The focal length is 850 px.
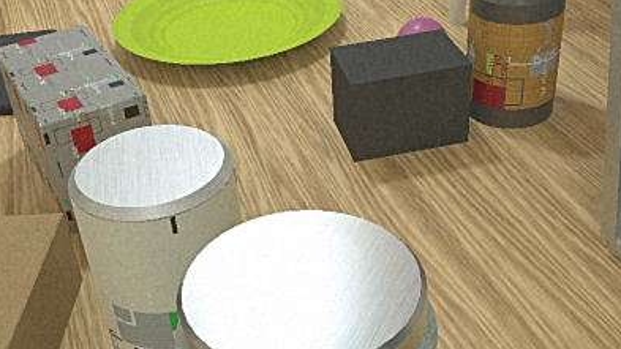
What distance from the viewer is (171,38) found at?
73.8cm

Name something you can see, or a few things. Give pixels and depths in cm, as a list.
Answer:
- block [400,93]: 54.3 cm
- box [68,103]: 49.4 cm
- bottle [515,29]: 54.5 cm

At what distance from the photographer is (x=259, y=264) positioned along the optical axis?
0.278 meters

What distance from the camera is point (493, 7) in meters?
0.544

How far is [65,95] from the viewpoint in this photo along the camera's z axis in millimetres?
503

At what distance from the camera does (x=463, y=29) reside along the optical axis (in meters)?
0.720

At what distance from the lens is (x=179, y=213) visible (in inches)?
13.71

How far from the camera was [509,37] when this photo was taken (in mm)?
549

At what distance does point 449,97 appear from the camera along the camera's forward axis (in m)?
0.553
